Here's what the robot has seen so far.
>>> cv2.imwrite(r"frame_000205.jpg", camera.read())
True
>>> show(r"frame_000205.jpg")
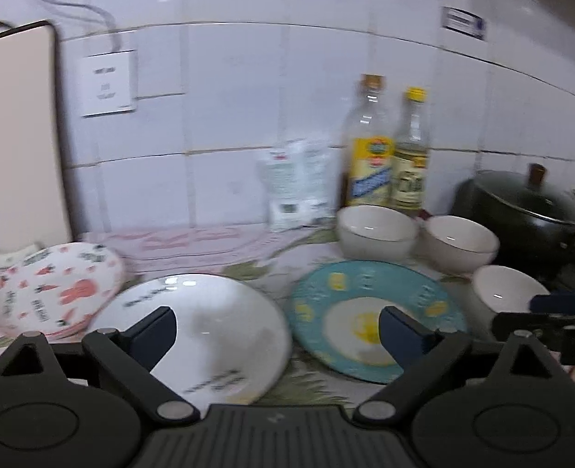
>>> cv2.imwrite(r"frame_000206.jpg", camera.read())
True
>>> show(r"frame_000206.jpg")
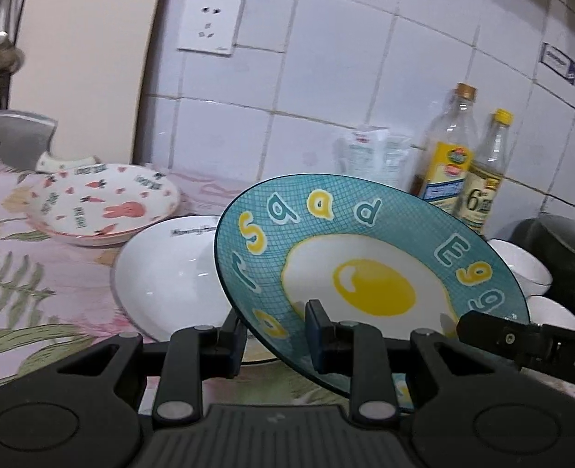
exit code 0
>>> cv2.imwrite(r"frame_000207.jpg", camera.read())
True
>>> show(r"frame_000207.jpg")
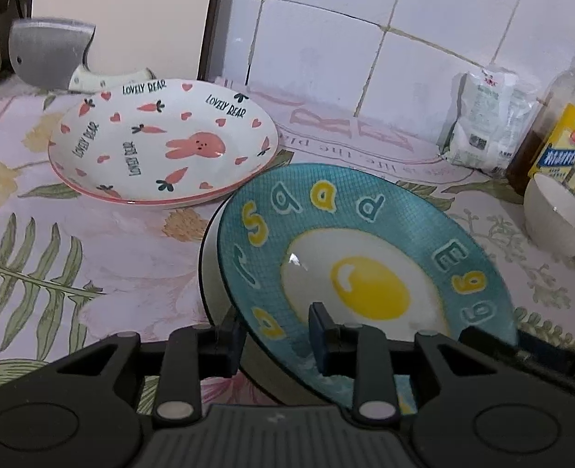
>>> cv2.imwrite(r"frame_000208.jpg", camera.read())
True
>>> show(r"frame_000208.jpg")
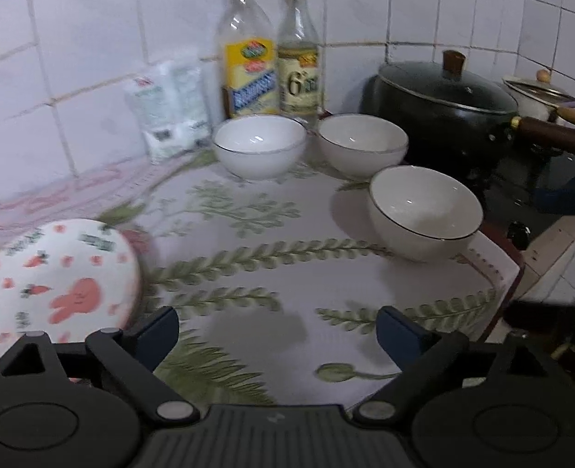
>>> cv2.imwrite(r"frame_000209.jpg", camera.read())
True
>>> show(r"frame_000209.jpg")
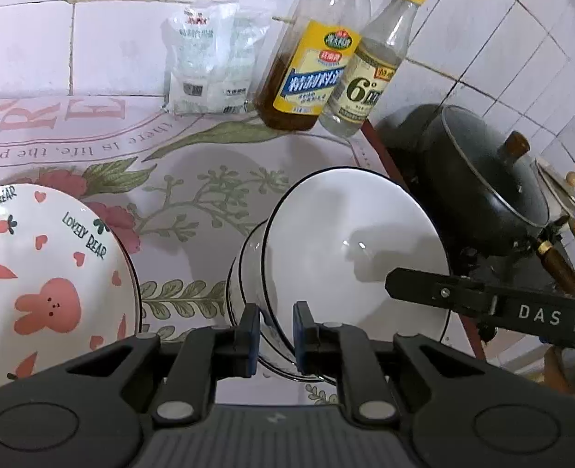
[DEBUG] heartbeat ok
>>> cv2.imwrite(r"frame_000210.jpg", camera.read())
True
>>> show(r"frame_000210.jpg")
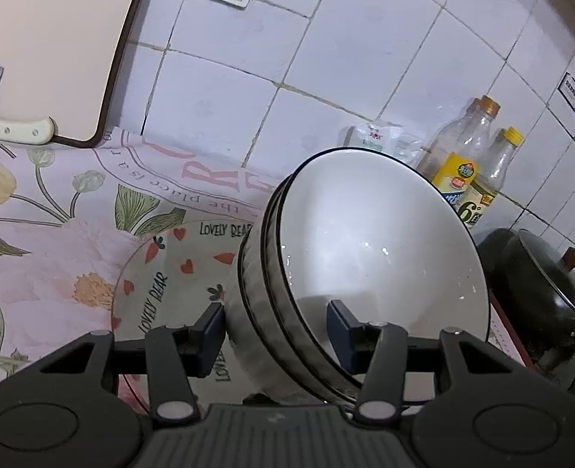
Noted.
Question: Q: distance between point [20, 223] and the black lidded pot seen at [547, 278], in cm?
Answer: About 71.9 cm

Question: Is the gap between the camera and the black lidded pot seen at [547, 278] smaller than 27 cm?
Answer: Nope

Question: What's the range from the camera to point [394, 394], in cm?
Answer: About 6.5 cm

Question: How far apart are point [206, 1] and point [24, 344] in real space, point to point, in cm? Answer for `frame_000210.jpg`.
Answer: About 38.5 cm

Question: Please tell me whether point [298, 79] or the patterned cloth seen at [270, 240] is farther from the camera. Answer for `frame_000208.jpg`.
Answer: Point [298, 79]

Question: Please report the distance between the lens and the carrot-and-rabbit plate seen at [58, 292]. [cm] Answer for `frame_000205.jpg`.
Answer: About 38.2 cm

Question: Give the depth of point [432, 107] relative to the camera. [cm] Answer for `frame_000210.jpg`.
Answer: About 46.3 cm

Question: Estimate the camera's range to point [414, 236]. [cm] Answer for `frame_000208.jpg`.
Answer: About 27.9 cm

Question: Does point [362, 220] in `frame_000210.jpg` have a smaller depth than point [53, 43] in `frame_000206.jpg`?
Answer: Yep

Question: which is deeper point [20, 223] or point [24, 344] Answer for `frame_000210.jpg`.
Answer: Point [20, 223]

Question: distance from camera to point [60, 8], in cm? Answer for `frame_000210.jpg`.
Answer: About 25.4 cm

